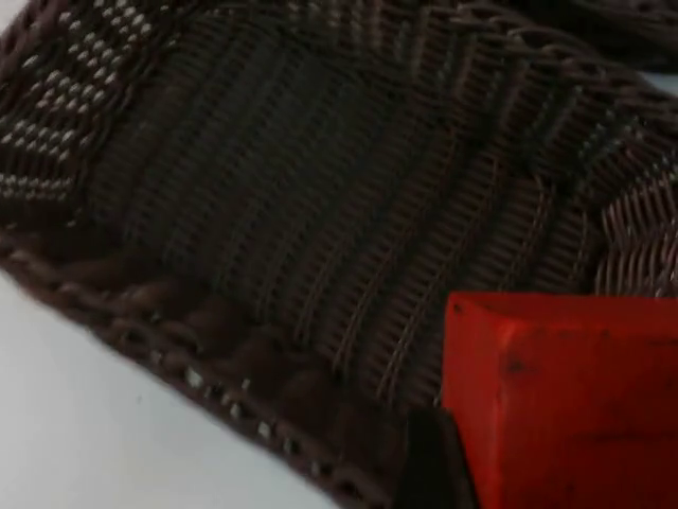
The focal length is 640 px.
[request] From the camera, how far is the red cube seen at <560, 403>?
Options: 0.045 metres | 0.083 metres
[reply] 0.083 metres
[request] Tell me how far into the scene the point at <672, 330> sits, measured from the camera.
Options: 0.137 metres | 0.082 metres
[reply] 0.082 metres
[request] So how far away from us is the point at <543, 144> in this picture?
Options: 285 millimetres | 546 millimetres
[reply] 285 millimetres
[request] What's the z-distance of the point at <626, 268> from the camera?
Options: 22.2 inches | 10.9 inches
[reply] 10.9 inches
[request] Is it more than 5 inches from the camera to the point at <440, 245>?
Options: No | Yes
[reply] Yes
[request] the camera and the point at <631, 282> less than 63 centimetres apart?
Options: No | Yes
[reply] Yes
